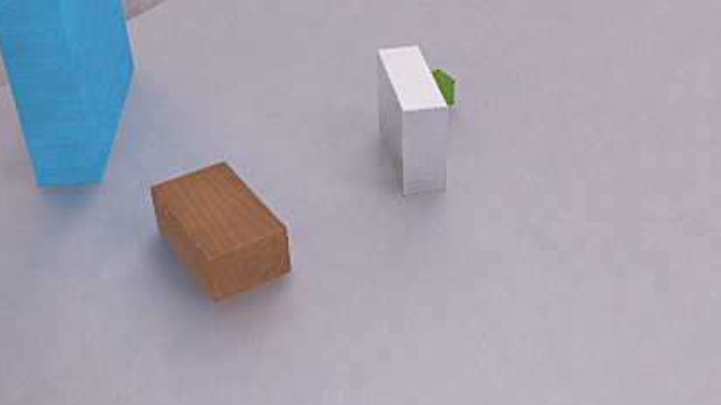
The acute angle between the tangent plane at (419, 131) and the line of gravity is 0°.
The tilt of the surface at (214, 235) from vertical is 90°.
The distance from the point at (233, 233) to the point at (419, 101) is 5.4 inches.
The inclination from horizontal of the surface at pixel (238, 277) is 90°.
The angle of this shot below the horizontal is 36°.
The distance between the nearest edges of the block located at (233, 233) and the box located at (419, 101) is 3.6 inches.
